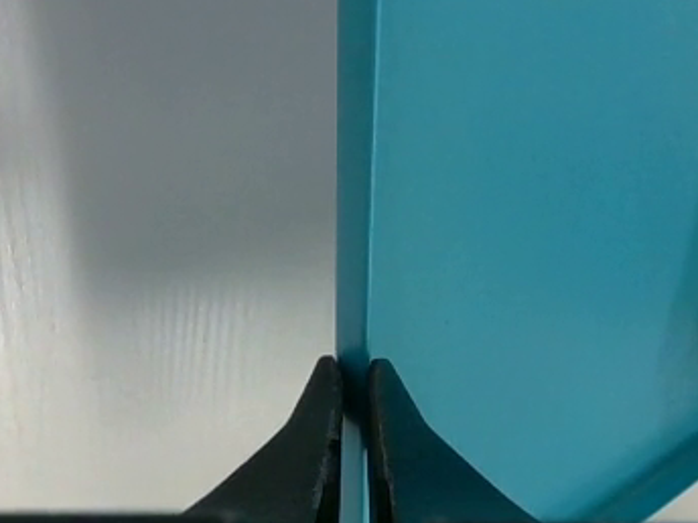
> I'd like the distance from the camera to the point at [234, 374]. A rough figure will do. Don't use digits.
two hundred eighty-five millimetres
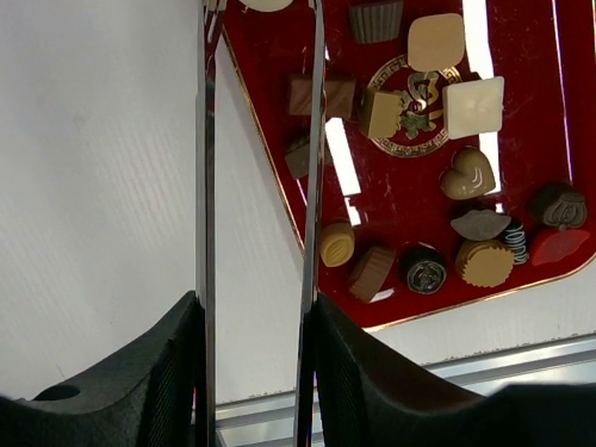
> I'd like the distance from the camera to the point at [548, 333]. A rough figure will do. Don't use digits.
three hundred twenty millimetres
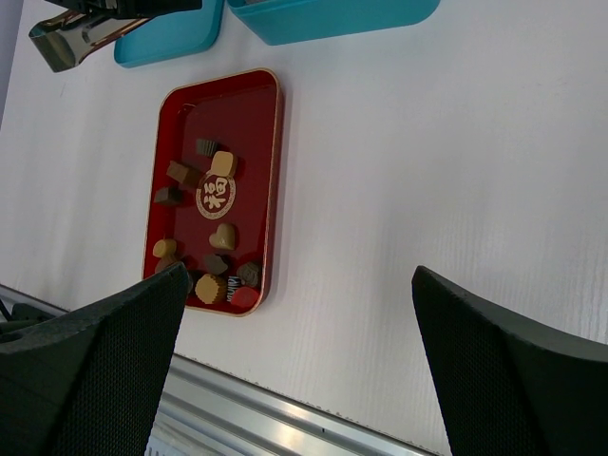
> I'd like the distance from the camera to the point at [161, 161]. A rough figure will do. Don't use digits.
four hundred twenty-five millimetres
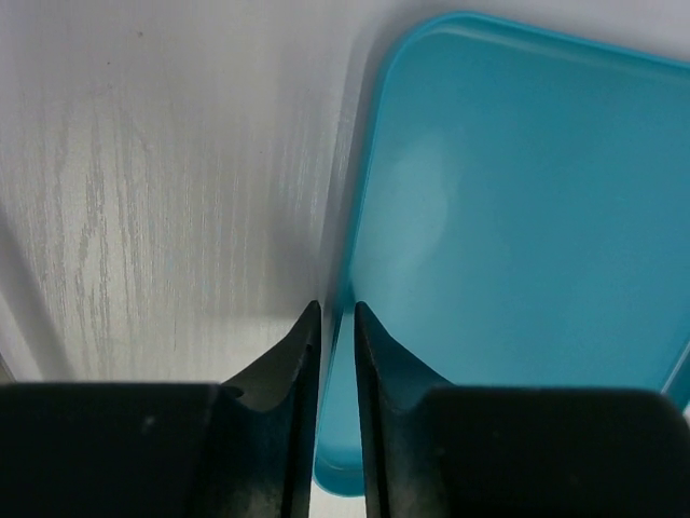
> I'd like the distance from the camera to the point at [4, 124]. A rough figure will do. Don't use digits.
one hundred nine millimetres
